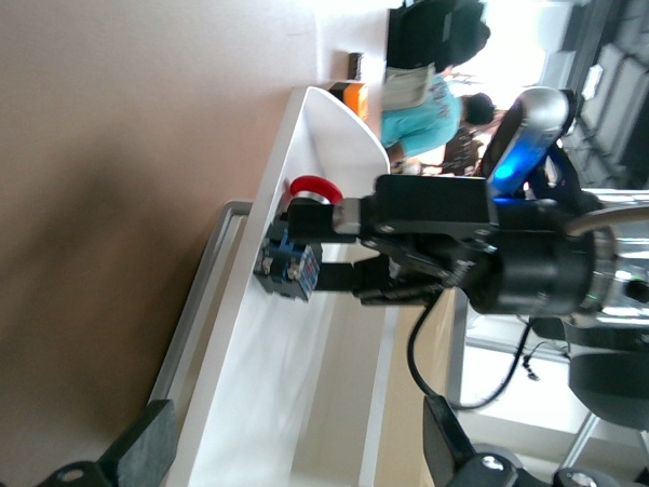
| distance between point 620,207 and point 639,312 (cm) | 6.4 |
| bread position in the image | not in frame |
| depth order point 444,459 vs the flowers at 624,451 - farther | not in view |
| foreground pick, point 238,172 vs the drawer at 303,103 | drawer at 303,103 |
